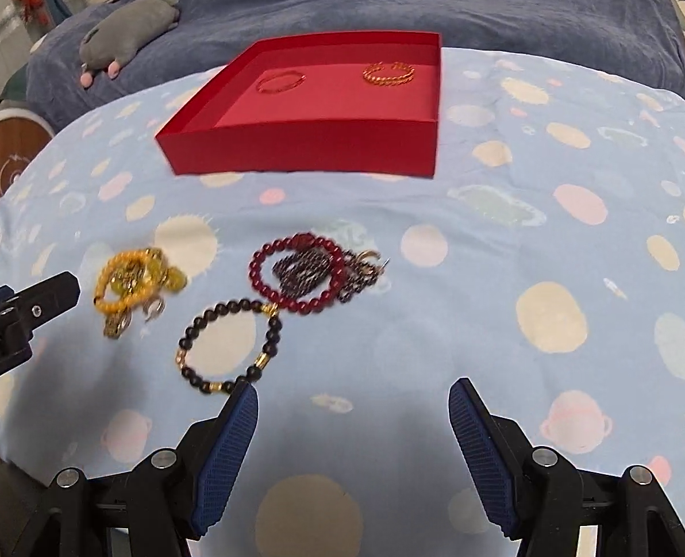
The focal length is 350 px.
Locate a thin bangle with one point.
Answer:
[283,82]

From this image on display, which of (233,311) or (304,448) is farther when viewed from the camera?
(233,311)

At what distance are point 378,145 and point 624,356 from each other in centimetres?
21.5

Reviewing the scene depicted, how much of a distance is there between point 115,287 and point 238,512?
0.19m

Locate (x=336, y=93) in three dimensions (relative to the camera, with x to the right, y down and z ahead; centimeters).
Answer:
(-0.8, -20.5, 35.8)

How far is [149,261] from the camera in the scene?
0.777ft

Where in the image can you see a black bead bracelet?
[231, 346]

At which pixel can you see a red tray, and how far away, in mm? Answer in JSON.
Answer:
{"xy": [306, 142], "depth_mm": 254}

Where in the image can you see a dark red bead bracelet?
(300,280)

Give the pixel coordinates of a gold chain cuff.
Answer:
[389,73]

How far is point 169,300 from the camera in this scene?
22.5 cm

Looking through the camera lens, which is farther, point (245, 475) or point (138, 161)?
point (138, 161)

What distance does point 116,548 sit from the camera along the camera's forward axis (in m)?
0.13

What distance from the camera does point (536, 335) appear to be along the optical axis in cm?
17.6

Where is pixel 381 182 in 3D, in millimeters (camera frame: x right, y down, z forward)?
(29, -72, 261)

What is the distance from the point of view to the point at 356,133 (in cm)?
23.9

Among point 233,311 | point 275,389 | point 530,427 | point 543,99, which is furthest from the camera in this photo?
point 543,99

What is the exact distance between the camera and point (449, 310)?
0.19m

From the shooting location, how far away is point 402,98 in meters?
0.34

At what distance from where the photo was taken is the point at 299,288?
0.698 ft

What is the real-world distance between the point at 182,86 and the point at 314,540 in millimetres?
605

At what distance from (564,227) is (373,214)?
137 mm
